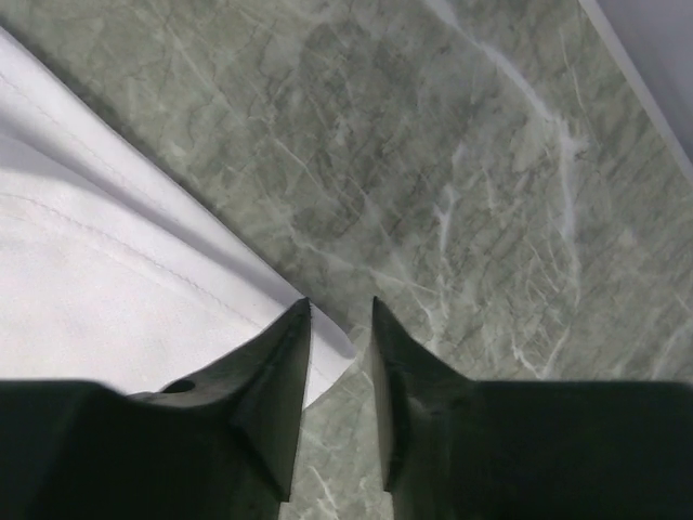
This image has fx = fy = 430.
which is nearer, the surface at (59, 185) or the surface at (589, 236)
The surface at (59, 185)
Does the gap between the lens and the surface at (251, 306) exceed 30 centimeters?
Nope
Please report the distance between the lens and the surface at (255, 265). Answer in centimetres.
15.6 centimeters
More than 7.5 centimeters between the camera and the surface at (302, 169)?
Yep
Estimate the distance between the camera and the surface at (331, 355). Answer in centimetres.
17.3 centimeters
